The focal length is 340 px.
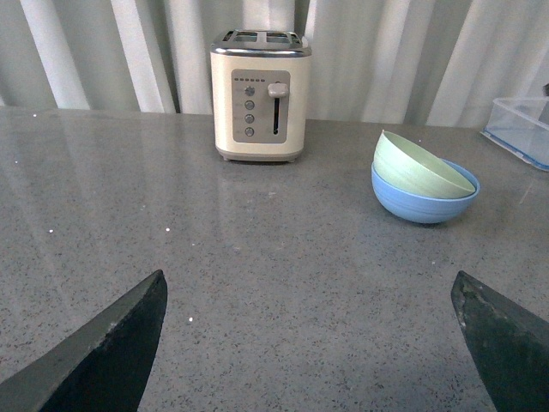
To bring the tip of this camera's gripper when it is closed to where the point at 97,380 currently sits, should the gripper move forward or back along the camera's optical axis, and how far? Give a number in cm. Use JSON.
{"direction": "back", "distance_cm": 3.4}

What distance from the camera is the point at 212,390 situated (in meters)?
0.253

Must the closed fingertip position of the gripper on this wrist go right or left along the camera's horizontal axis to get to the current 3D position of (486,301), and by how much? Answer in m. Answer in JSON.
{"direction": "right", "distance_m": 0.044}

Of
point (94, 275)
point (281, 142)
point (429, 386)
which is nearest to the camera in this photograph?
point (429, 386)

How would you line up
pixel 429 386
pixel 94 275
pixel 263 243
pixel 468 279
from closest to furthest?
pixel 468 279 < pixel 429 386 < pixel 94 275 < pixel 263 243

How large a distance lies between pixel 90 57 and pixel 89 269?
0.588 meters

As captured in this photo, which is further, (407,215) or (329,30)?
(329,30)

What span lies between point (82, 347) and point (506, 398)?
0.096 meters

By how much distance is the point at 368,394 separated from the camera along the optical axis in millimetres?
256

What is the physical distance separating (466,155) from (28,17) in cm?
91.3

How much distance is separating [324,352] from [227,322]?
8.8cm

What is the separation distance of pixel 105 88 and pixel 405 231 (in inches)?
28.46

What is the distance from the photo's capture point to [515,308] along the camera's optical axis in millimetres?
82

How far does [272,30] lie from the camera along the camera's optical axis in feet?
2.190

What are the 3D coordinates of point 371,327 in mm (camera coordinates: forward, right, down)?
(308, 88, 105)

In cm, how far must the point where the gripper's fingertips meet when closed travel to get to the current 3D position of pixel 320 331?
21.9

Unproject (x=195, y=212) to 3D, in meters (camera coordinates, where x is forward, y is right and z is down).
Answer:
(0.452, -0.104, 0.002)

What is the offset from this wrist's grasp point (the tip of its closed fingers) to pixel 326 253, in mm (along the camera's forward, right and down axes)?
(291, 51, 27)

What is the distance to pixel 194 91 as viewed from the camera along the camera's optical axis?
29.64 inches

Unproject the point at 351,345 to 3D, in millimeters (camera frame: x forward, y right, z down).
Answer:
(290, 66, 114)

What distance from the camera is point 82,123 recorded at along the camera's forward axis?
2.380 feet

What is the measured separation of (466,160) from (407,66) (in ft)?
0.779

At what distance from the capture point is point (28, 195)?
0.474 meters

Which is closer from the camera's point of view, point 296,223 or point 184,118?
point 296,223

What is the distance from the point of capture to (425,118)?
79.4 cm

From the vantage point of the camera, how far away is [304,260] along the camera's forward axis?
14.99 inches

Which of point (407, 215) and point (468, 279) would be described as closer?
point (468, 279)
